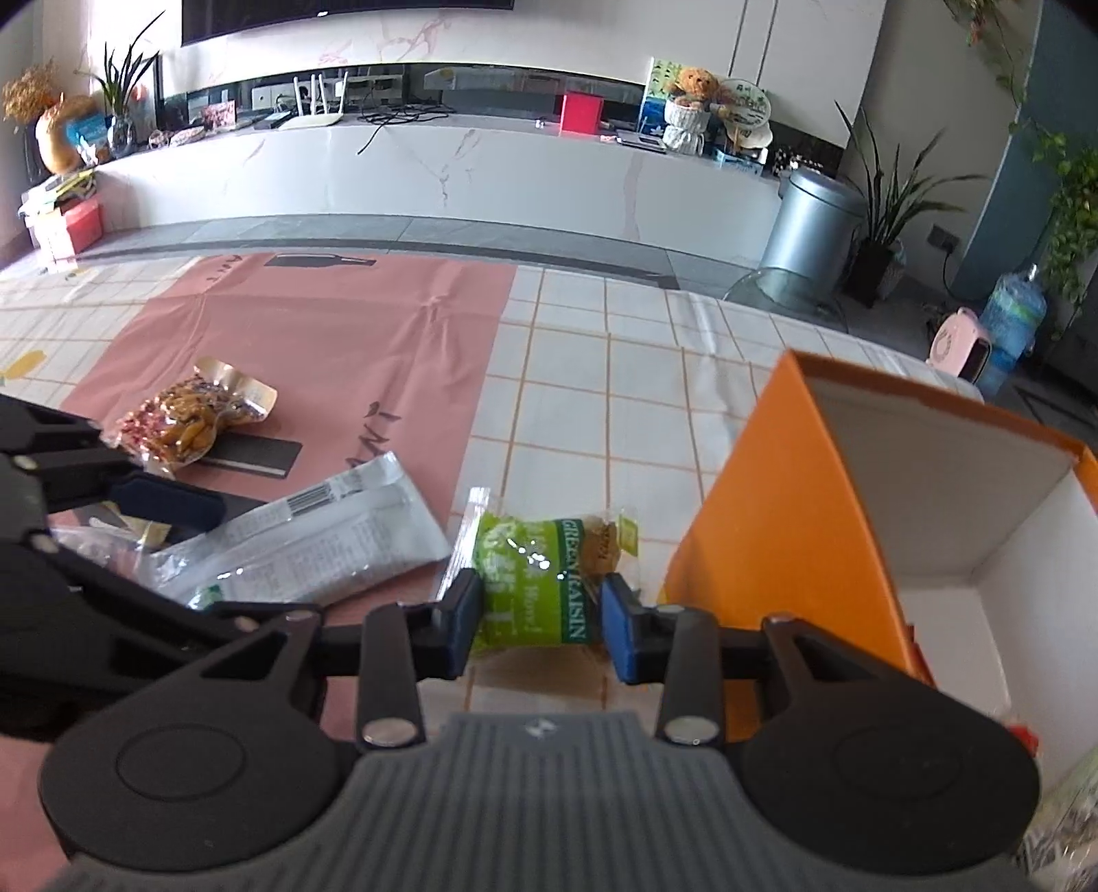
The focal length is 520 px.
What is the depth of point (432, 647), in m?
0.096
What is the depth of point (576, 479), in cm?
24.9
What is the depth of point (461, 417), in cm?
26.9
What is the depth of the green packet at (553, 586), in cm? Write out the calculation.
Physical size ≈ 3.6 cm
Endpoints: (551, 644), (556, 519)
Apparent size = √((556 − 551)² + (644 − 519)²) = 125 px
Distance from the camera = focal length × physical size / apparent size = 520 × 3.6 / 125 = 15.0 cm
